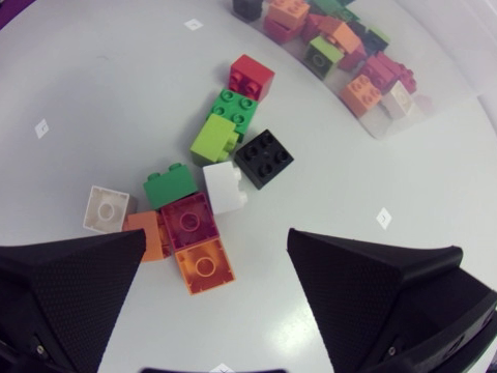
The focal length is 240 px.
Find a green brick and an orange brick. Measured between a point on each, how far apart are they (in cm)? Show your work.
Green brick: at (168, 187), depth ≈ 14.7 cm
Orange brick: at (358, 94), depth ≈ 17.7 cm
Gap in the image plane ≈ 17.7 cm
Depth gap = 17.7 − 14.7 = 3.0 cm
Distance = √(gap in the image plane² + depth gap²) = √(17.7² + 3.0²) = 18.0 cm
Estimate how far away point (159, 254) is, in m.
0.137
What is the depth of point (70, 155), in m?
0.183
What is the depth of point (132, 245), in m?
0.088
